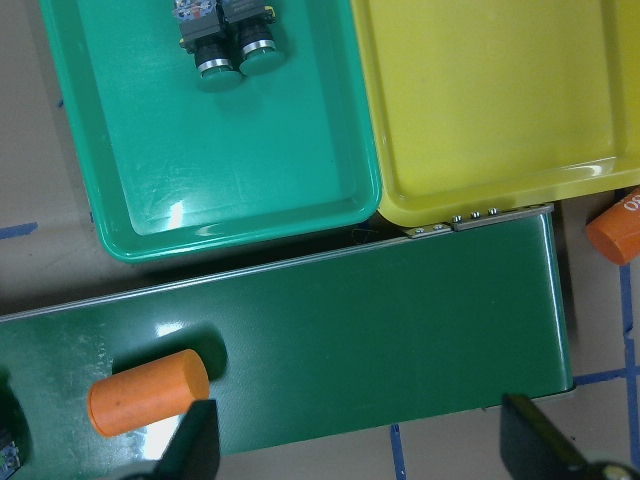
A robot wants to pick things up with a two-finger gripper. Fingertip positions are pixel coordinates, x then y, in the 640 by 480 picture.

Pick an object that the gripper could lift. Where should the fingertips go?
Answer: [[134, 352], [168, 425]]

